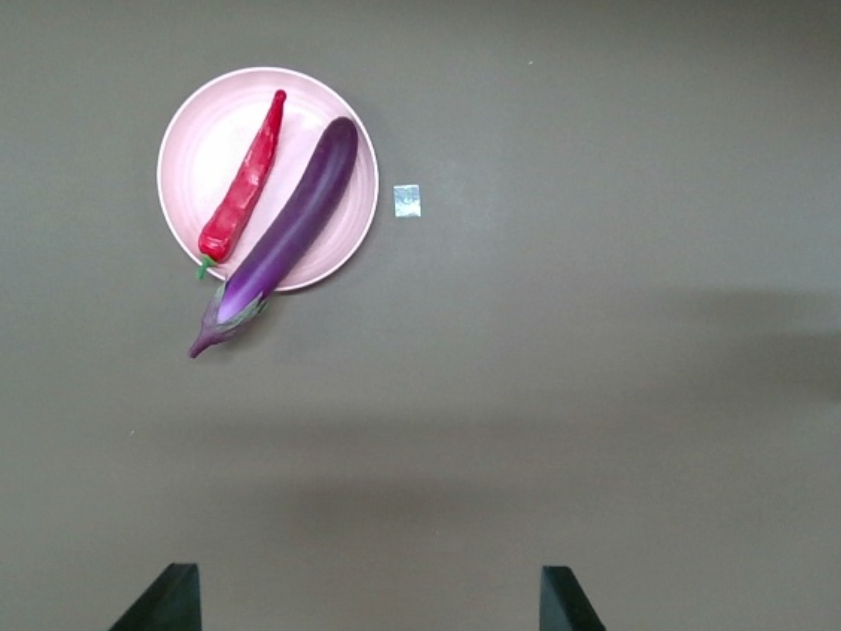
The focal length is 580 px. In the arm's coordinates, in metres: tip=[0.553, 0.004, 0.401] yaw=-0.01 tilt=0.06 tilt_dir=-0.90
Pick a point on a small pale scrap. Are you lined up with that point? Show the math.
Small pale scrap: at (406, 199)
Spot straight below the gripper: (382, 367)
Error right in the image ≈ 0.027 m
Error up in the image ≈ 0.160 m
Image right, in the arm's axes = (cos(yaw), sin(yaw)) = (cos(-0.01), sin(-0.01)) = (1.000, -0.010)
Image up, in the arm's axes = (-sin(yaw), cos(yaw)) = (0.010, 1.000)
Move = error right * image right + error up * image up = 0.027 * (1.000, -0.010) + 0.160 * (0.010, 1.000) = (0.029, 0.160) m
Goal = tip + move = (0.553, 0.004) + (0.029, 0.160) = (0.582, 0.164) m
Distance to move = sqrt(0.029^2 + 0.160^2) = 0.163 m
Lined up (within 0.02 m)? 0.163 >= 0.02, so no
